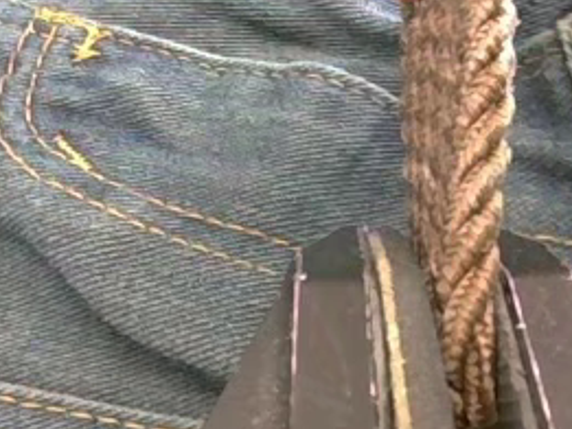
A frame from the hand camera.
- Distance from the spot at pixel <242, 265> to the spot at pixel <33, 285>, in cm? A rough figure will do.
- 3 centimetres.
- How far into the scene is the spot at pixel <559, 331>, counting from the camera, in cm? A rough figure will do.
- 7 centimetres.
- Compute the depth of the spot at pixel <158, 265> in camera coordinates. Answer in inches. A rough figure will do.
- 5 inches.
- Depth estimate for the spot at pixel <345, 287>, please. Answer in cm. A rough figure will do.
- 7 centimetres.
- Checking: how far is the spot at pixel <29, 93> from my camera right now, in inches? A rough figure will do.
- 6 inches.
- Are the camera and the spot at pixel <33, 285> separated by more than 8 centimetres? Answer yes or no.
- Yes.
